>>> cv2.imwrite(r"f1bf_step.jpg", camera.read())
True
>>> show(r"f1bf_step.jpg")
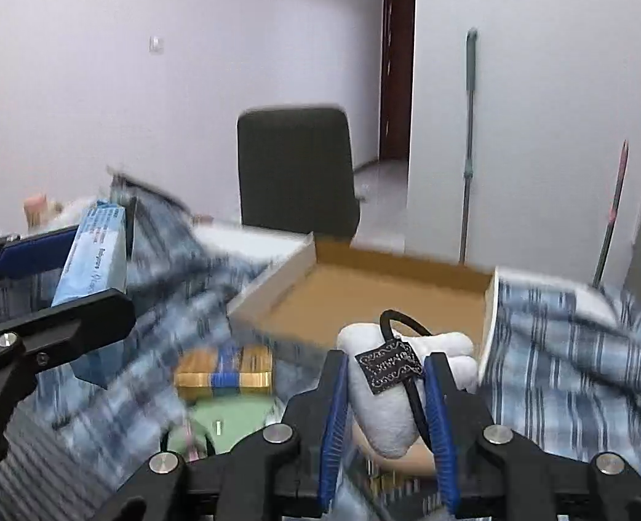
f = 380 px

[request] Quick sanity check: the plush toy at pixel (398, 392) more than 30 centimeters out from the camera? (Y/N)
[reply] N
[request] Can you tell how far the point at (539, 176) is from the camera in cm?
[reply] about 120 centimeters
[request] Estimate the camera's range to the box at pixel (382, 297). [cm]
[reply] about 44 centimeters
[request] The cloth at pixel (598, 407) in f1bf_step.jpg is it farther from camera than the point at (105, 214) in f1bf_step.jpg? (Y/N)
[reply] Y
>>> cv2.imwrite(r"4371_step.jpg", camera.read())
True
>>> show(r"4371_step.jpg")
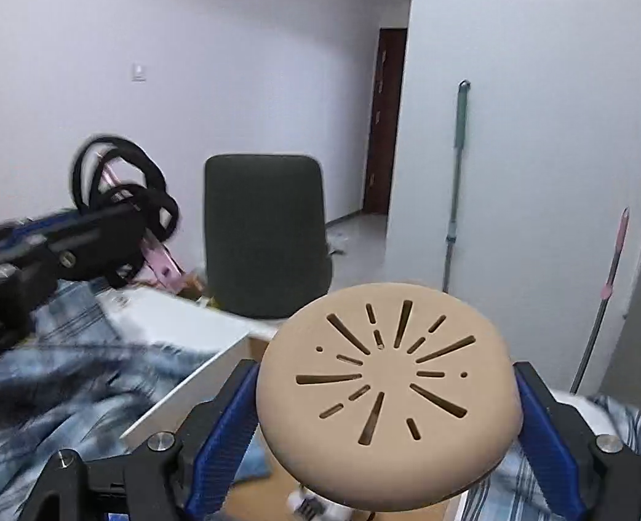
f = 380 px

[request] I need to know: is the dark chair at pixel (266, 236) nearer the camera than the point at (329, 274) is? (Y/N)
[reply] Y
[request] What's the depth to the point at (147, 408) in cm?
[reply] about 31 centimeters
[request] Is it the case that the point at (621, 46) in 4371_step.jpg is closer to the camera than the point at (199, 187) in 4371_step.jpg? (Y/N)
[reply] Y
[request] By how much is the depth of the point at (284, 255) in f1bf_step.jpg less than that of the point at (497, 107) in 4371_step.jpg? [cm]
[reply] 52 centimeters
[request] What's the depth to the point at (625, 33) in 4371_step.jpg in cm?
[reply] about 77 centimeters
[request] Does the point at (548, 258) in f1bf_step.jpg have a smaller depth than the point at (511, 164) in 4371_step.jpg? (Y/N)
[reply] N
